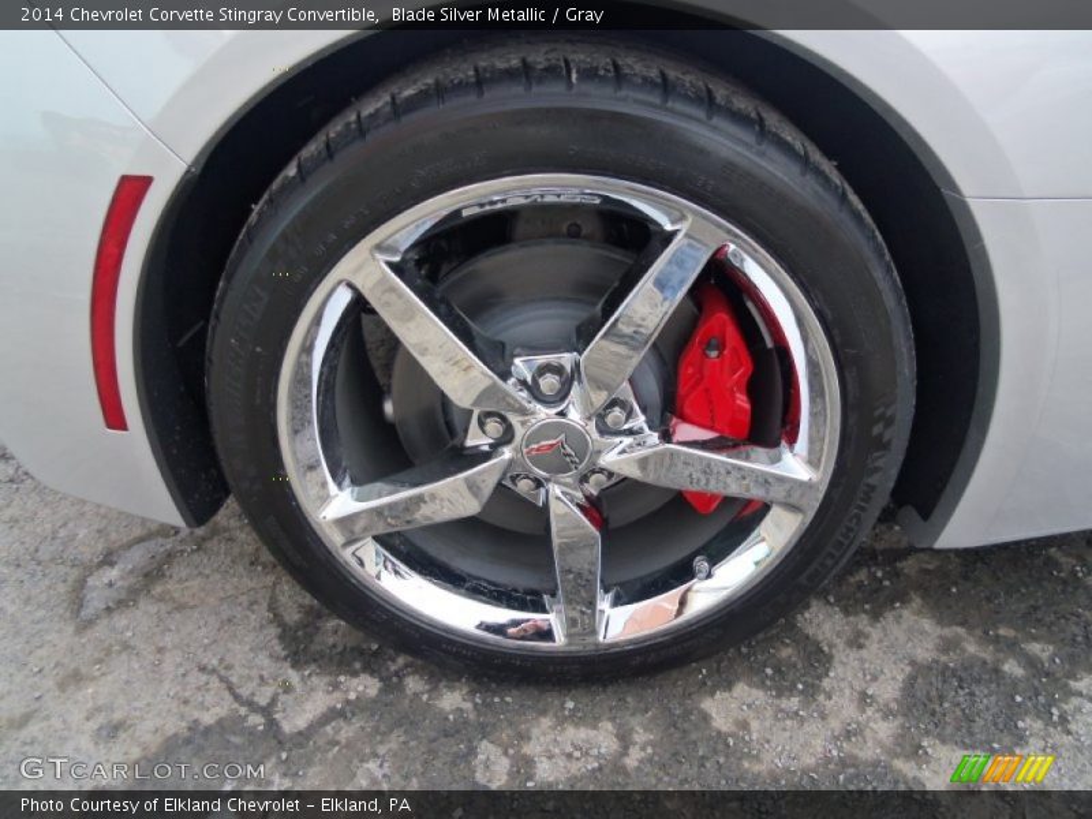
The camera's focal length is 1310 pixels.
**depth of the red side marker reflector
Reply in plain English.**
The distance from the camera to the red side marker reflector is 1.20 meters.

**How wide does the black rubber tire measure? Reply in plain English.**
The span of the black rubber tire from edge to edge is 0.60 meters.

**Measured side to side, is the chrome alloy wheel larger than 0.3 meters? Write 1 for yes and 0 for no.**
1

**Need the red side marker reflector's length. Reply in plain English.**
At full length, the red side marker reflector measures close to 0.23 meters.

**Does a 0.05 meters opening suffice to grasp the wheel center cap across its width? Write 1 for yes and 0 for no.**
0

**Length of the red brake caliper (longest side)? Reply in plain English.**
End to end, the red brake caliper spans about 0.23 meters.

